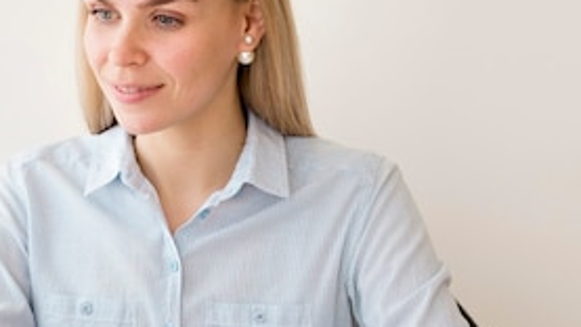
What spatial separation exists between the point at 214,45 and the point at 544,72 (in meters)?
0.55

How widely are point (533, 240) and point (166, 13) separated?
2.21ft

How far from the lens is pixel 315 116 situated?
7.02 ft

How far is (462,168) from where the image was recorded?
2.12 metres

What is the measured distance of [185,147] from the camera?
1.83 m

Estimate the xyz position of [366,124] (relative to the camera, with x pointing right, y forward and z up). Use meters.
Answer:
(0.10, 2.13, 0.05)

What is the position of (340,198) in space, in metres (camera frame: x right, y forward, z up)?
(0.06, 1.81, -0.04)

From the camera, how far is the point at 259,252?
1.79m

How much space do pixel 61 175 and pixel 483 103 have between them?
23.9 inches

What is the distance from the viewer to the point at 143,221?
70.9 inches

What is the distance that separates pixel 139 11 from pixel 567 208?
0.72 metres

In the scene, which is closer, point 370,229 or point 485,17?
point 370,229

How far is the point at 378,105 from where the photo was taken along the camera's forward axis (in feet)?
6.99

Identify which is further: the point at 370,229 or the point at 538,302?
the point at 538,302

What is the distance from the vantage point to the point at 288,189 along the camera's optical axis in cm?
182

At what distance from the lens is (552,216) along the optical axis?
6.96ft

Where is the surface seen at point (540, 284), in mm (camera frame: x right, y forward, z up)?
(340, 2124, -165)

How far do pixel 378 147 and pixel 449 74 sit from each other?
0.14 metres

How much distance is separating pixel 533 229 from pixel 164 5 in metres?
0.68

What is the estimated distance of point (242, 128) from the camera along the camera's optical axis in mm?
1888
